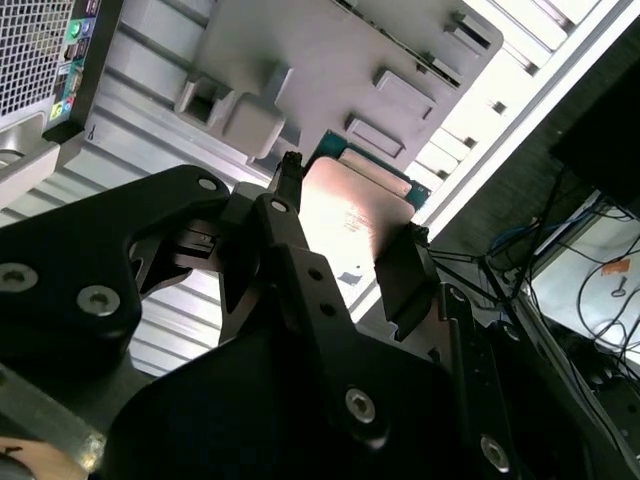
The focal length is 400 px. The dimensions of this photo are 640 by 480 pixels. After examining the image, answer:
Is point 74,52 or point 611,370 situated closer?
point 74,52

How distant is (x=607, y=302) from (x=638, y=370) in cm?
52.5

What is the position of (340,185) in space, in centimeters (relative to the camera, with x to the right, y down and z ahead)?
(0.8, -1.8, 13.8)

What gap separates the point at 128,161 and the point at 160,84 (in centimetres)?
8.8

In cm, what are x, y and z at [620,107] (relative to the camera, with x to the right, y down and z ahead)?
(84.8, -36.7, 110.0)

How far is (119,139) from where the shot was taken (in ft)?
1.258

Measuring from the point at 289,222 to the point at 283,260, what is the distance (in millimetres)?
20

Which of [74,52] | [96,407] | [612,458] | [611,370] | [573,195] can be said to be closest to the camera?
[96,407]

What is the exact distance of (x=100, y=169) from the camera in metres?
0.400

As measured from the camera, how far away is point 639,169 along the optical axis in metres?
0.972

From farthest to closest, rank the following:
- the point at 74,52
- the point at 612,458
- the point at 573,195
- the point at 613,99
the point at 573,195
the point at 613,99
the point at 74,52
the point at 612,458

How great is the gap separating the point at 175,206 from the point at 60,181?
1.300ft

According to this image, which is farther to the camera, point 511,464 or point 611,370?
point 611,370

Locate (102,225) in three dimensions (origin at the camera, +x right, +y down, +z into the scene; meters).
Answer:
(-0.042, -0.002, 0.077)

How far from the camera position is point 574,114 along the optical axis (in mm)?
1195

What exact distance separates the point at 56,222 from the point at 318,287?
5.1 centimetres

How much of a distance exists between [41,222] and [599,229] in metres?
1.516

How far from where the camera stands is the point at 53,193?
1.361 ft

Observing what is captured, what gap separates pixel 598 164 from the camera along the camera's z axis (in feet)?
3.567

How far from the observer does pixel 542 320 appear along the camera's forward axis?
44.45 inches

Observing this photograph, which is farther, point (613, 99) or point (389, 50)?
point (613, 99)

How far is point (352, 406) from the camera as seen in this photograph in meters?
0.062

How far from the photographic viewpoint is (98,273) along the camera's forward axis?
67 mm
